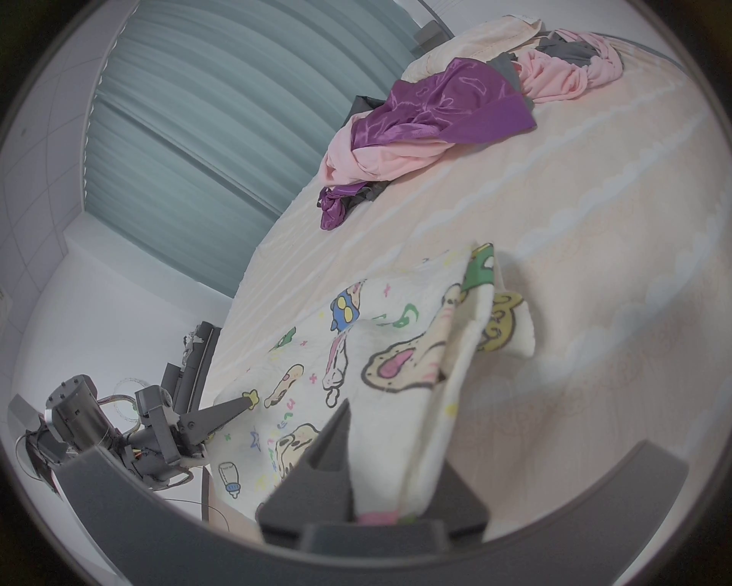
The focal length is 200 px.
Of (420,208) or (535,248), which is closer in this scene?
(535,248)

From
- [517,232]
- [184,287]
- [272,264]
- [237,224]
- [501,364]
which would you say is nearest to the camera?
[501,364]

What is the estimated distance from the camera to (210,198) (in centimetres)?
134.8

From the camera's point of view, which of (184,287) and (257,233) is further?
(184,287)

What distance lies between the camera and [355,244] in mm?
275

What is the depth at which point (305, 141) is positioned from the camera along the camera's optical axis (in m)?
1.15

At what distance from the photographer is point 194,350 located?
180.4 cm

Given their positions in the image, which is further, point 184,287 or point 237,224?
point 184,287

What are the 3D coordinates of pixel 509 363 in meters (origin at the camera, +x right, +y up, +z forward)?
(0.079, -0.038, 0.090)

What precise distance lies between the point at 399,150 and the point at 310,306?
0.25 metres

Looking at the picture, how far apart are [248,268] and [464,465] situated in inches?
59.03

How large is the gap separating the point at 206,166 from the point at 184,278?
1.54 m

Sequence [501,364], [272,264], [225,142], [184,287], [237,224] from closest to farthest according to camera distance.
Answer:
[501,364] → [272,264] → [225,142] → [237,224] → [184,287]

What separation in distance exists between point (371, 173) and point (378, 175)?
0.036 feet

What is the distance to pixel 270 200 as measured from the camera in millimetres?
1475

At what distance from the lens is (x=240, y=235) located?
1677mm

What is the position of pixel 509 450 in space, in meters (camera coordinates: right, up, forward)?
(0.072, -0.077, 0.068)

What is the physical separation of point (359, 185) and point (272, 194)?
4.954 feet

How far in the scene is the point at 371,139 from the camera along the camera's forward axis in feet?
0.78

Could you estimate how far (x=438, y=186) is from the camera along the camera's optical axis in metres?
0.20

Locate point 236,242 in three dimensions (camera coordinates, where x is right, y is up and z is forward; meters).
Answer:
(-1.280, 0.518, 1.727)

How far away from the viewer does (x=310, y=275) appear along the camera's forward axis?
13.44 inches

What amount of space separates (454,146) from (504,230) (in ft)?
0.59
